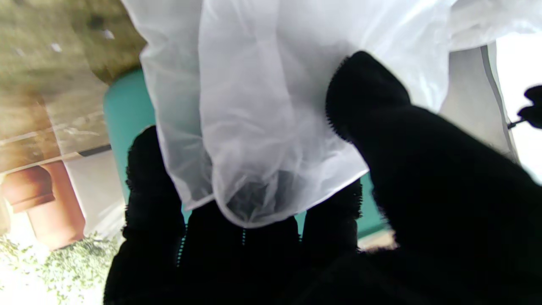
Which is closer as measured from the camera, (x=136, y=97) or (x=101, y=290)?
(x=136, y=97)

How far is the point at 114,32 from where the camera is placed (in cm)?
10.8

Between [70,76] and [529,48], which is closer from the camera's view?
[70,76]

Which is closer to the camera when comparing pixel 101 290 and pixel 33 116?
pixel 33 116

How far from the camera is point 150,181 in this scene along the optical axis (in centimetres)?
9.4

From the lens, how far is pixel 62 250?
17.05 inches

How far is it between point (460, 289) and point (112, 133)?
0.620 ft

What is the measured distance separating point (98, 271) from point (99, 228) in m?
0.087

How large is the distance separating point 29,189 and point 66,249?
0.430 feet

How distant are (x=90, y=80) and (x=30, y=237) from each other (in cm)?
45.8

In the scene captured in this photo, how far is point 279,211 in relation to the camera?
0.322 feet

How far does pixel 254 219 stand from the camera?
96 mm

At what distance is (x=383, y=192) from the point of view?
0.200 feet

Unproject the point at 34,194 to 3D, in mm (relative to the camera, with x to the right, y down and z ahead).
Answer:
(-416, 78, 414)

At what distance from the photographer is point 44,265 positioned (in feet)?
1.387

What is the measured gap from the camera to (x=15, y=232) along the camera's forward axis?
15.90 inches

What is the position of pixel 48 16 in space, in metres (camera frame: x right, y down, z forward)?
(-0.081, -0.051, 0.085)

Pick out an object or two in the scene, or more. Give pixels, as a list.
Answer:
- thin white material (262, 127)
